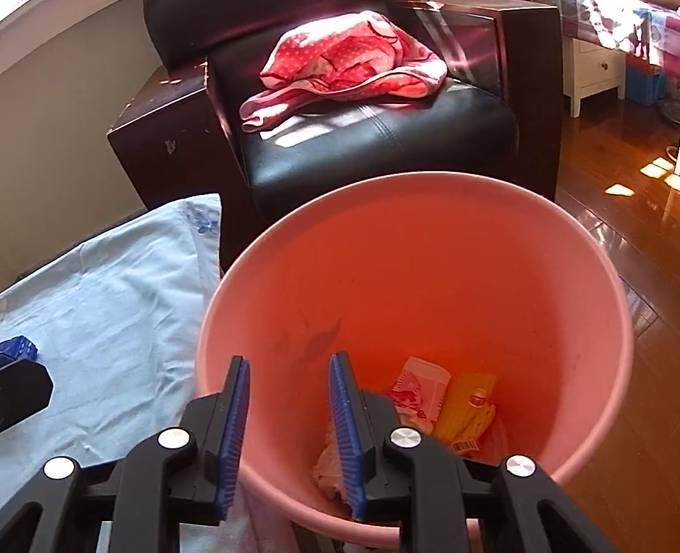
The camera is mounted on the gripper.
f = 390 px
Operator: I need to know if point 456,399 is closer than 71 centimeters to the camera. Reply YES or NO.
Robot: YES
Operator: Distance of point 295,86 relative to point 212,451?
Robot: They're about 84.0 centimeters apart.
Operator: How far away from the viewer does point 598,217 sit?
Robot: The camera is 86.8 centimeters from point 598,217.
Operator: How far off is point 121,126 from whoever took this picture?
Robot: Around 50.1 centimeters.
